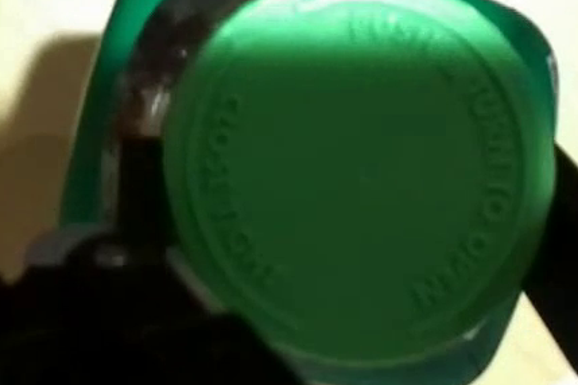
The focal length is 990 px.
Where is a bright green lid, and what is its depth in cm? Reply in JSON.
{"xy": [356, 127], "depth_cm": 13.8}
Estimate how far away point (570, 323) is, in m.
0.139
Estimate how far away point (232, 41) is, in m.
0.140
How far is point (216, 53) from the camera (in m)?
0.140
